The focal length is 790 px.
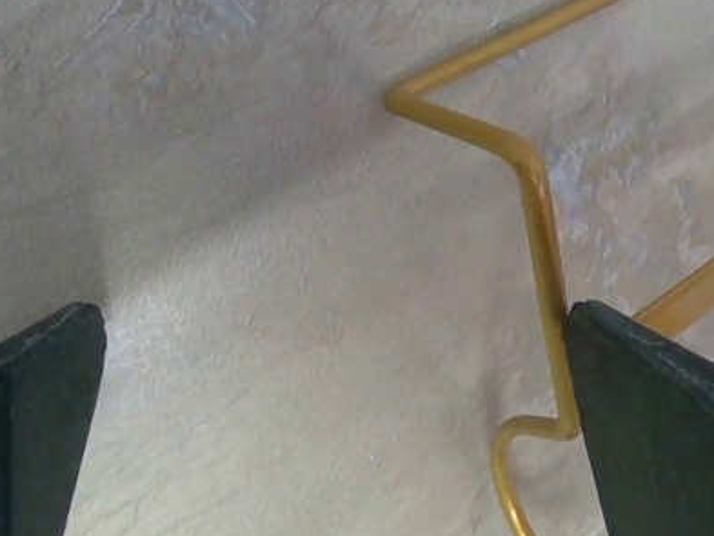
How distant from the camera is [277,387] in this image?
0.601 feet

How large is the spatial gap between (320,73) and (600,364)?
0.259ft

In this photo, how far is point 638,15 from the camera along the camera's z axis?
0.672ft

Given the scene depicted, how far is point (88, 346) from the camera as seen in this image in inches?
5.54

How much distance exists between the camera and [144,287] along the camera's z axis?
157 mm

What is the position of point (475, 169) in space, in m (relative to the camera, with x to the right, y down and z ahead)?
(0.029, -0.024, 0.192)

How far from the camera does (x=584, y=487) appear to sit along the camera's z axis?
264 millimetres

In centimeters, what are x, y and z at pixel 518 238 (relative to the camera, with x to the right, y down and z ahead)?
(4.2, -0.8, 20.9)

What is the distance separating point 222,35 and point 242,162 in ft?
0.08

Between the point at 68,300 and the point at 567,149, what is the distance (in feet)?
0.43

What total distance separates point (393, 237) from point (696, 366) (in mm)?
88

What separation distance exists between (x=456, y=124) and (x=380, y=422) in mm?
88

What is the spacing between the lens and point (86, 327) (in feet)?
0.46

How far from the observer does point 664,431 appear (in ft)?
0.35

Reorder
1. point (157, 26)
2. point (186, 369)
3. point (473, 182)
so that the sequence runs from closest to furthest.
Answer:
1. point (157, 26)
2. point (186, 369)
3. point (473, 182)

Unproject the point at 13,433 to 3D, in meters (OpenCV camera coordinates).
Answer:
(-0.048, 0.023, 0.109)

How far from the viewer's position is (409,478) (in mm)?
218

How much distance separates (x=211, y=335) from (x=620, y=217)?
4.95 inches

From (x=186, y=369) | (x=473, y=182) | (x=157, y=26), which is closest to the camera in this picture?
(x=157, y=26)

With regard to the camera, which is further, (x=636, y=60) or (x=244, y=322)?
(x=636, y=60)

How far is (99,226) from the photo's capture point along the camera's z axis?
148 mm

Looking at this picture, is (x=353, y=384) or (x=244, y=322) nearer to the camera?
(x=244, y=322)

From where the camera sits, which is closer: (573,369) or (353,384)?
(573,369)
